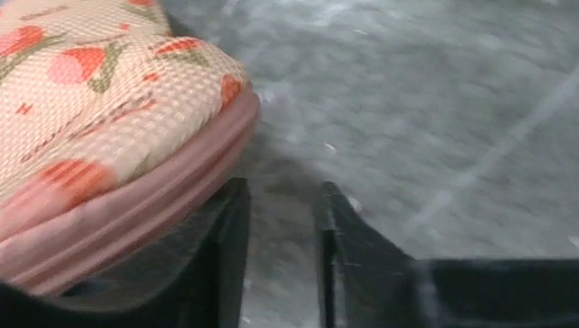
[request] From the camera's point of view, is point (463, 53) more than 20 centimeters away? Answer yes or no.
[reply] Yes
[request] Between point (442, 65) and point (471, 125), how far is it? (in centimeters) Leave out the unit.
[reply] 3.2
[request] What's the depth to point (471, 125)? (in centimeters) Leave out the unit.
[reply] 23.7
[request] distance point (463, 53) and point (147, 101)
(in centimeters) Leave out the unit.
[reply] 16.0
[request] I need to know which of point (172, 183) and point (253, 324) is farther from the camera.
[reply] point (253, 324)
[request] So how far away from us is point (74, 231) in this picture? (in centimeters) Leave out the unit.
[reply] 12.6
